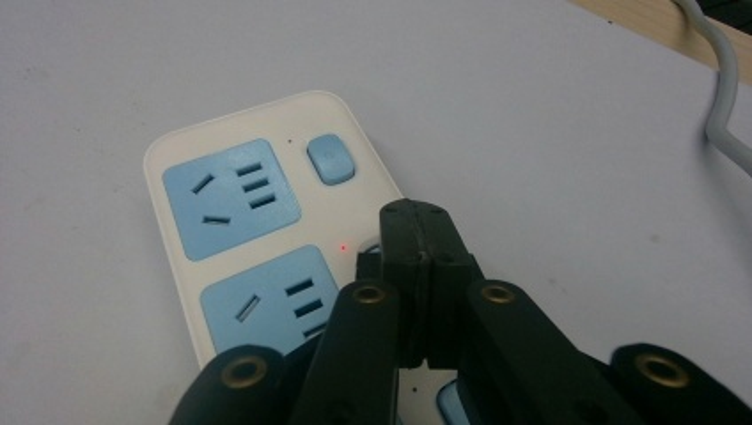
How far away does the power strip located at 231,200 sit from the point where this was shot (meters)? Estimated at 0.116 m.
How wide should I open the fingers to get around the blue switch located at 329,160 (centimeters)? About 1.2 cm across.
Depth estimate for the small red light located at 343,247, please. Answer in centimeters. Looks like 11.2 cm.
